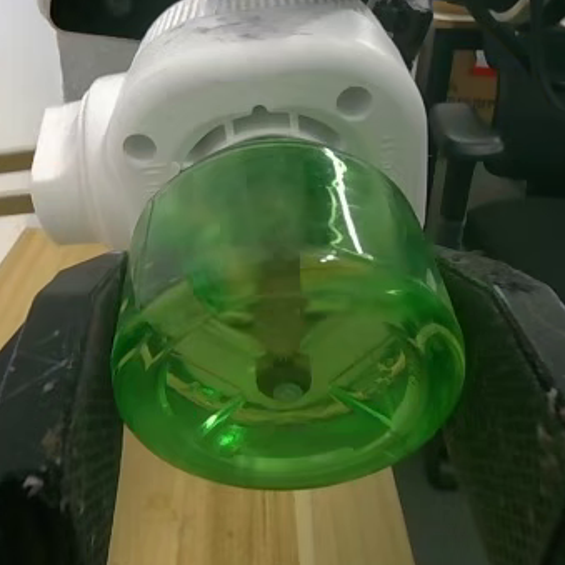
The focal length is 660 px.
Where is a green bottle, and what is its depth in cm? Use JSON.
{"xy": [289, 352], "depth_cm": 7.7}
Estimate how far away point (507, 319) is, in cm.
7.0
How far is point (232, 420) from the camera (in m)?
0.080
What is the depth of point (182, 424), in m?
0.079
